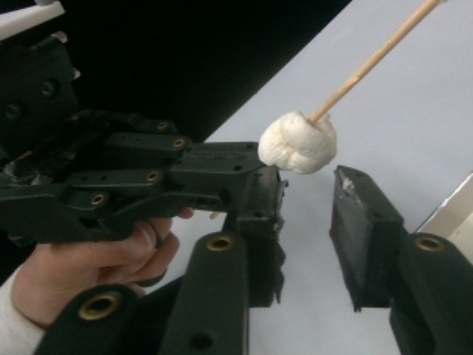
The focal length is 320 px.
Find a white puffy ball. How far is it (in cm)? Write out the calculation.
Position in the image: (297, 144)
Opposite edges: (259, 143), (336, 143)
Apparent size = 336 - 259 = 77 px
True size ≈ 3.0 cm
Depth = focal length × true size / apparent size = 320 × 3.0 / 77 = 12.5 cm
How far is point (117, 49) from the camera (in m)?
0.809
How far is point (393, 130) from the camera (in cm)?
26.8
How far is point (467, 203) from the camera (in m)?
0.189
